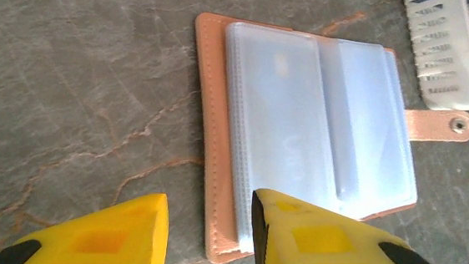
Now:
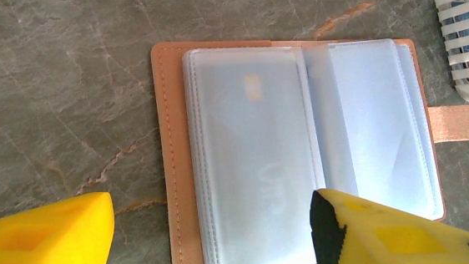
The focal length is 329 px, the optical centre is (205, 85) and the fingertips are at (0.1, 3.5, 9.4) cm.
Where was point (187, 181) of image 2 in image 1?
[224, 143]
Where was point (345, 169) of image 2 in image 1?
[348, 150]
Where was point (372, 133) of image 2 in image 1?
[367, 123]
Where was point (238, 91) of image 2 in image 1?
[270, 66]
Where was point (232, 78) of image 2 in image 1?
[266, 54]
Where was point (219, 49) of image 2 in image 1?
[257, 26]
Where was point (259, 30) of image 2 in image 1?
[280, 19]
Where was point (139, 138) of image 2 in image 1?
[181, 98]
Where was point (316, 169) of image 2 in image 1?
[326, 147]
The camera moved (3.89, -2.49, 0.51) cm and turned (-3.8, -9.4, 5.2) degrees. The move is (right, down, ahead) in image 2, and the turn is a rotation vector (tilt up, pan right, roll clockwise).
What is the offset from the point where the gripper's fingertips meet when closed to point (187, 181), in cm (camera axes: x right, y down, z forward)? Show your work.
In image 1: (224, 143)
Lens distortion: small
Without the rotation = (224, 143) rotated by (3.8, 9.4, -5.2) degrees = (283, 117)
Parallax in x = 283 - 187 = 96 px
Pixels from centre = 283 - 205 = 78 px
Depth = (focal length * move right - pixels from centre * move ahead) / parallax = (329 * 3.89 - 78 * 0.51) / 96 = (1279.81 - 39.78) / 96 = 1240.03 / 96 = 12.9 cm
Right of the camera = (x - centre x) * depth / focal length = (187 - 205) * 12.9 / 329 = -0.7 cm
Down from the camera = (y - centre y) * depth / focal length = (181 - 85) * 12.9 / 329 = 3.8 cm
From the fingertips = (right, down, depth) - fingertips = (-0.7, 3.8, 12.9) - (0.1, 3.5, 9.4) = (-0.8, 0.3, 3.5) cm
Would the fingertips close on that exact spot? no
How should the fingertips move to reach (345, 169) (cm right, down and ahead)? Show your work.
In image 1: (348, 150)
Lens distortion: small
Without the rotation = (348, 150) rotated by (3.8, 9.4, -5.2) degrees = (421, 116)
Parallax in x = 421 - 345 = 76 px
Pixels from centre = 421 - 205 = 216 px
Depth = (focal length * move right - pixels from centre * move ahead) / parallax = (329 * 3.89 - 216 * 0.51) / 76 = (1279.81 - 110.16) / 76 = 1169.65 / 76 = 15.4 cm
Right of the camera = (x - centre x) * depth / focal length = (345 - 205) * 15.4 / 329 = 6.6 cm
Down from the camera = (y - centre y) * depth / focal length = (169 - 85) * 15.4 / 329 = 3.9 cm
From the fingertips = (right, down, depth) - fingertips = (6.6, 3.9, 15.4) - (0.1, 3.5, 9.4) = (6.5, 0.4, 6.0) cm
Would the fingertips close on that exact spot? no
